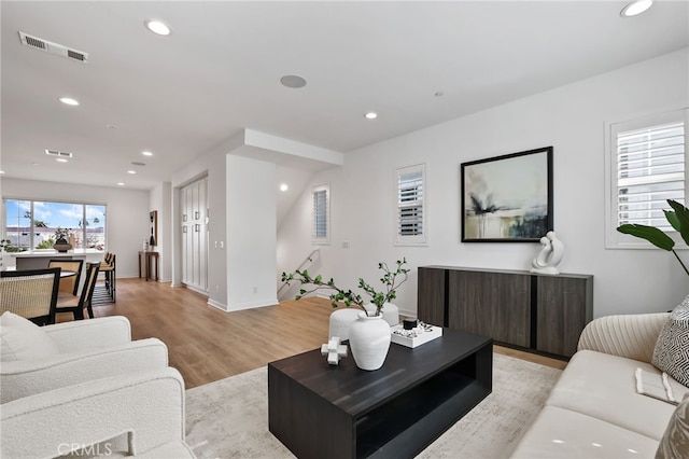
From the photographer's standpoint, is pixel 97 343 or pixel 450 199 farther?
pixel 450 199

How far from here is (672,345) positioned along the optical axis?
1654 millimetres

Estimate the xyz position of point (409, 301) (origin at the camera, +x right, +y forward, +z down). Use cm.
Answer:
(96, 464, 106)

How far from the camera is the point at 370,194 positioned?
527 cm

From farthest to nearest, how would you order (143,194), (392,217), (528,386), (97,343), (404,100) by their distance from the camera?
(143,194) → (392,217) → (404,100) → (528,386) → (97,343)

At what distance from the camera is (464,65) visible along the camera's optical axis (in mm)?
2869

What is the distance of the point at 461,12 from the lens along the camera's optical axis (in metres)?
2.20

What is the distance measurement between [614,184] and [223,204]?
4944 mm

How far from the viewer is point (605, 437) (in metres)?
1.18

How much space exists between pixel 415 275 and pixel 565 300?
6.51 ft

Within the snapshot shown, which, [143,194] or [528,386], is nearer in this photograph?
[528,386]

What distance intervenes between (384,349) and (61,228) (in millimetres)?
10563

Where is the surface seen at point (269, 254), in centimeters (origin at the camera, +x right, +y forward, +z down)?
(-130, 547, 44)

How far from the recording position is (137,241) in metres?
9.59

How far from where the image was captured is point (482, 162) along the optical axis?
12.7 feet

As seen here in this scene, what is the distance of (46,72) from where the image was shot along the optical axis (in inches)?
116

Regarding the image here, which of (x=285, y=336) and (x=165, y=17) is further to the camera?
(x=285, y=336)

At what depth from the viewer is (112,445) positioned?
116 centimetres

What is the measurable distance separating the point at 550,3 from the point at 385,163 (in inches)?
120

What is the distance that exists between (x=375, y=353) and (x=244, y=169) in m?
4.24

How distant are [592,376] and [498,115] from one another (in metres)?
3.04

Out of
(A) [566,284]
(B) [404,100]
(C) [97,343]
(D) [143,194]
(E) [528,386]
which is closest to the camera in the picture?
(C) [97,343]

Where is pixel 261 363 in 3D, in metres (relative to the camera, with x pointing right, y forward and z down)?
(-0.77, 2.88, 1.23)
